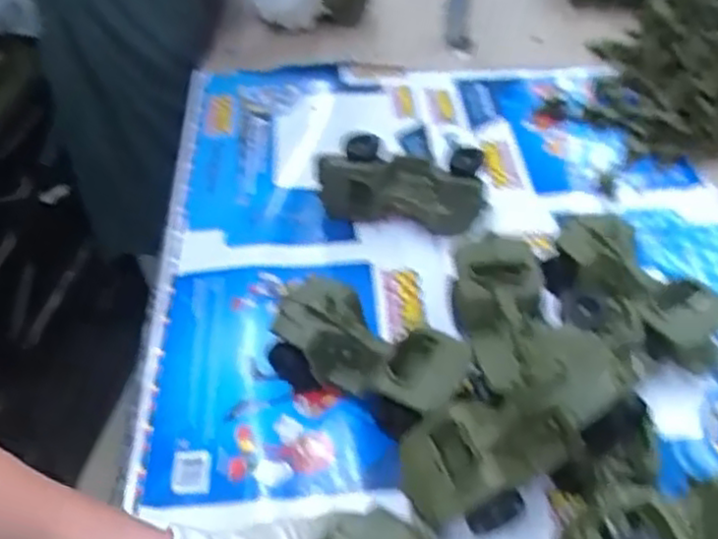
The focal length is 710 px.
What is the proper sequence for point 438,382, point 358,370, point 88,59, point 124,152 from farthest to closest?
point 124,152, point 88,59, point 358,370, point 438,382

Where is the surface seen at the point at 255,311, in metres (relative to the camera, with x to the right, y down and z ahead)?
(-0.102, 0.041, 0.705)

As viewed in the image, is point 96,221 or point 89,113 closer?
point 89,113

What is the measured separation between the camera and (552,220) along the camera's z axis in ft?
2.658

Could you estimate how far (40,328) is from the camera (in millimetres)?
1179

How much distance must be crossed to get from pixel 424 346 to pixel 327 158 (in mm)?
262

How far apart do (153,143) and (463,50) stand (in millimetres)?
502

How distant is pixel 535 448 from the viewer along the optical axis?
1.706ft

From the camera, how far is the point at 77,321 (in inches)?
48.26

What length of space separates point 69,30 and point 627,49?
792 mm

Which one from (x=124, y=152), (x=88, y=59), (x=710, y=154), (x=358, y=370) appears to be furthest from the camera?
(x=124, y=152)

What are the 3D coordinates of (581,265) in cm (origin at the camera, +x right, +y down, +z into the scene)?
(21.0, -0.4, 66.7)

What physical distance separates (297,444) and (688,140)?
1.941 feet

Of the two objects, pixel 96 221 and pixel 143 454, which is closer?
pixel 143 454

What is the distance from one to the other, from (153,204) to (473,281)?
0.761m

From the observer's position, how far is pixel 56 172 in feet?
3.613

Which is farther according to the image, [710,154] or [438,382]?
[710,154]

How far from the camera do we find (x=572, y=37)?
3.605 ft

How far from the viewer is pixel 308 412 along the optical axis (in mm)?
627

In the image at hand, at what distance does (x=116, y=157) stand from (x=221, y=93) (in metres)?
0.302

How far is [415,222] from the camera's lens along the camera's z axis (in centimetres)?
76.3

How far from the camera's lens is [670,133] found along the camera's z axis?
868 millimetres

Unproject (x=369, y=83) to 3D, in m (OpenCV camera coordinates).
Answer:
(0.014, -0.258, 0.984)
